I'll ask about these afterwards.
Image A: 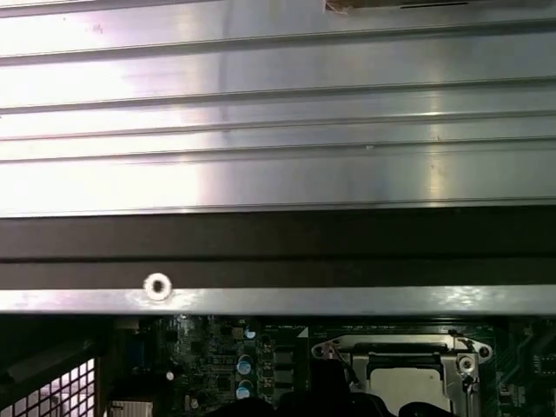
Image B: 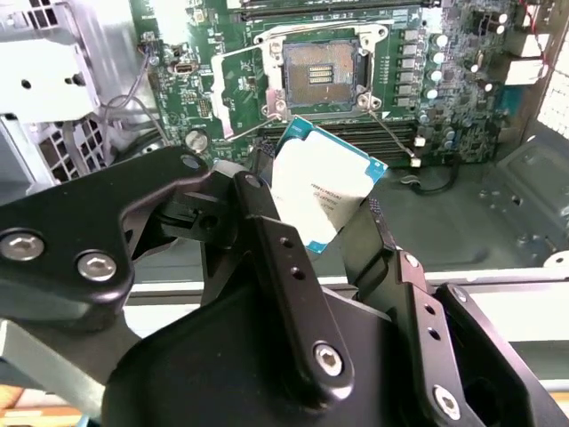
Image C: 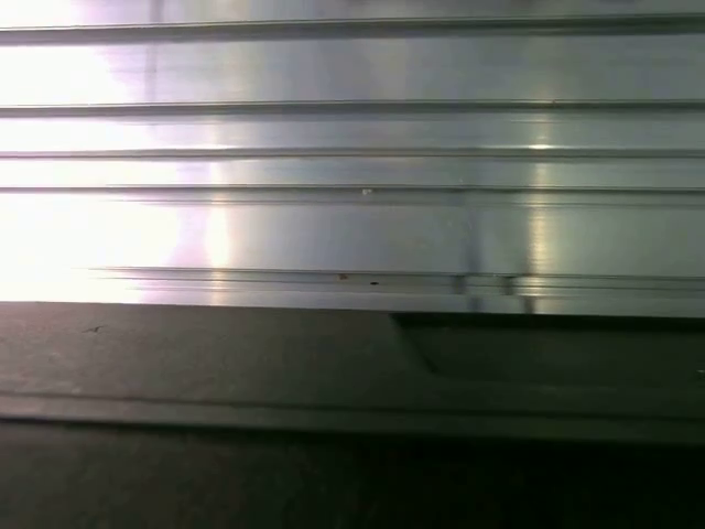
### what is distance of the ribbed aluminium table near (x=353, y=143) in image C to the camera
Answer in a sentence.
The distance between the camera and the ribbed aluminium table near (x=353, y=143) in image C comes out to 7.6 inches.

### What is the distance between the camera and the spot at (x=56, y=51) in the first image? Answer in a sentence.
The z-distance from the camera to the spot at (x=56, y=51) in the first image is 9.8 inches.

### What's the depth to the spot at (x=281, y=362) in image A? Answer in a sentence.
Seen from the camera, the spot at (x=281, y=362) in image A lies at a depth of 8.1 inches.

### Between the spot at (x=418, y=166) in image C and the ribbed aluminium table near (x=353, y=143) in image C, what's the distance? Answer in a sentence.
distance from the spot at (x=418, y=166) in image C to the ribbed aluminium table near (x=353, y=143) in image C is roughly 1.2 inches

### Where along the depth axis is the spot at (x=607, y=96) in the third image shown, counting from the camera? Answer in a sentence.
The camera sees the spot at (x=607, y=96) in the third image shown at a depth of 7.2 inches.

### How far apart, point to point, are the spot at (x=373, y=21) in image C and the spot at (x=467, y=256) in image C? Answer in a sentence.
A string stretched from the spot at (x=373, y=21) in image C to the spot at (x=467, y=256) in image C would measure 4.3 inches.

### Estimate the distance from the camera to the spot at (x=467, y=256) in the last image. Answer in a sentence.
The camera sees the spot at (x=467, y=256) in the last image at a depth of 7.8 inches.

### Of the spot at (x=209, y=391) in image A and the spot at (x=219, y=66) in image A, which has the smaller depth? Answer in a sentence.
Of the spot at (x=219, y=66) in image A and the spot at (x=209, y=391) in image A, the one nearer the lens is the spot at (x=209, y=391) in image A.

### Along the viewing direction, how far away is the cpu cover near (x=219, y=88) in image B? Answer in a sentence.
The estimated depth of the cpu cover near (x=219, y=88) in image B from the camera is 9.6 inches.

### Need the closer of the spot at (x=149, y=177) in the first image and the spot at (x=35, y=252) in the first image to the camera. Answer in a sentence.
Comparing how far the spot at (x=149, y=177) in the first image and the spot at (x=35, y=252) in the first image are from the camera, the nearer is the spot at (x=35, y=252) in the first image.

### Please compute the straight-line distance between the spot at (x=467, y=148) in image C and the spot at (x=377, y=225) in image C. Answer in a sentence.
Measured point to point, the spot at (x=467, y=148) in image C and the spot at (x=377, y=225) in image C are 2.0 inches apart.

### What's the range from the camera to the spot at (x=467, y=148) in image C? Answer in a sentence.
The distance between the camera and the spot at (x=467, y=148) in image C comes out to 7.4 inches.

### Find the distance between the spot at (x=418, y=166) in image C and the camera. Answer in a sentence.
The depth at the spot at (x=418, y=166) in image C is 7.6 inches.

